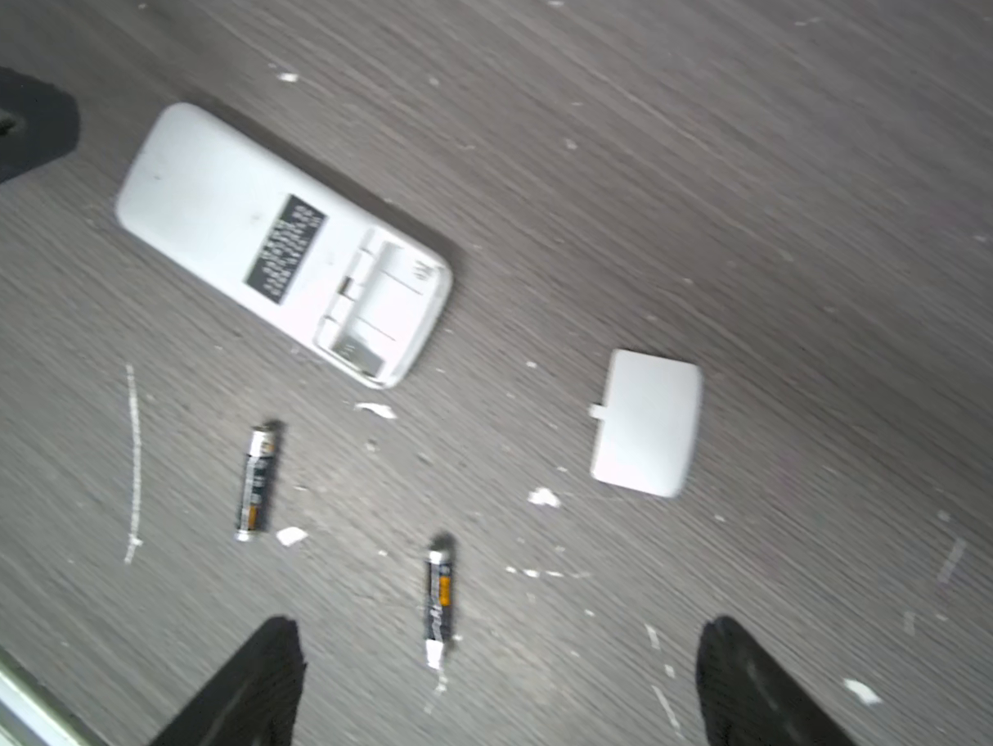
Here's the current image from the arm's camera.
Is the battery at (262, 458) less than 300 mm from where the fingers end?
yes

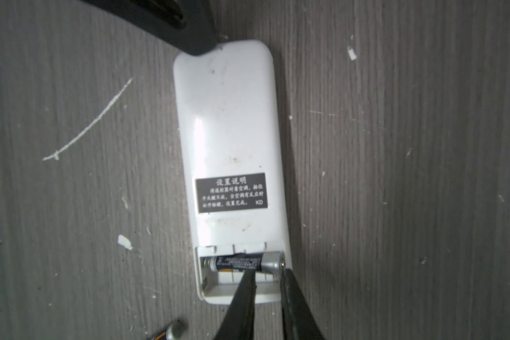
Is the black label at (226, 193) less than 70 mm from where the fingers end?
yes

